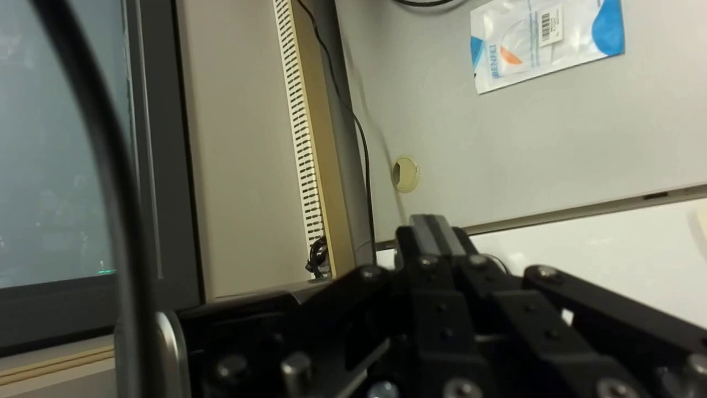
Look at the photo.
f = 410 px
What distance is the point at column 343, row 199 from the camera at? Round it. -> 77 centimetres
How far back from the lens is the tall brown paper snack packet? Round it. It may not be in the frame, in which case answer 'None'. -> None
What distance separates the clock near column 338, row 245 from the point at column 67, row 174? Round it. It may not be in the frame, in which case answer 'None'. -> None
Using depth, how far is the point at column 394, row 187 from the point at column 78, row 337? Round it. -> 53 centimetres
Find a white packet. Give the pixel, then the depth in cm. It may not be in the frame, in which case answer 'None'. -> column 544, row 41, 56 centimetres
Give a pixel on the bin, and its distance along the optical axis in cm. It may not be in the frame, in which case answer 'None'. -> None
